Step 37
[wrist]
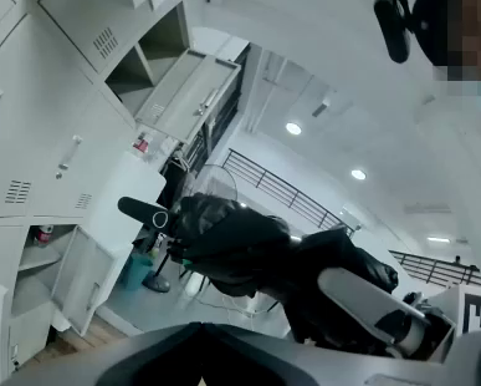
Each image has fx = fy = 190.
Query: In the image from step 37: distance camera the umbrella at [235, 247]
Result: Relative to the camera, the umbrella at [235, 247] sits at a depth of 5.5 inches.
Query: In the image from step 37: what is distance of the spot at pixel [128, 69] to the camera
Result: The estimated depth of the spot at pixel [128, 69] from the camera is 25.6 inches.
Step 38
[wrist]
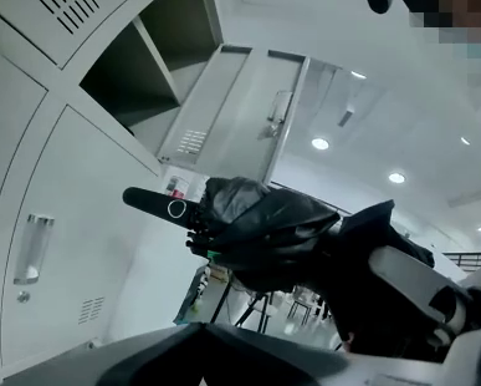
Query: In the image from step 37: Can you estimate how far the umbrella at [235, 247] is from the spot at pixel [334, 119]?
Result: The spot at pixel [334, 119] and the umbrella at [235, 247] sit about 229.2 inches from each other.
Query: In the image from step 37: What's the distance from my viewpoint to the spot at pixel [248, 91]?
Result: The range from the camera to the spot at pixel [248, 91] is 192.6 inches.
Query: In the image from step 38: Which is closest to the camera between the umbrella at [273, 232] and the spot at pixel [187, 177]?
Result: Of the umbrella at [273, 232] and the spot at pixel [187, 177], the lower depth value goes to the umbrella at [273, 232].
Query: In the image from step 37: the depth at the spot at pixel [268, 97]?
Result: The z-distance from the camera to the spot at pixel [268, 97] is 204.9 inches.
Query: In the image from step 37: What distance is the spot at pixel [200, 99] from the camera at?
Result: Measured from the camera, the spot at pixel [200, 99] is 27.5 inches away.
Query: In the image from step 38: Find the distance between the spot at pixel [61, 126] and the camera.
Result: In camera coordinates, the spot at pixel [61, 126] has a depth of 6.5 inches.
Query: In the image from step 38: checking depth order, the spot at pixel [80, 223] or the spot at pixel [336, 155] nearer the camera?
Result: In the depth comparison of the spot at pixel [80, 223] and the spot at pixel [336, 155], the closer one is the spot at pixel [80, 223].
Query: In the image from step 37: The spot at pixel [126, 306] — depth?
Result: The z-distance from the camera to the spot at pixel [126, 306] is 40.9 inches.
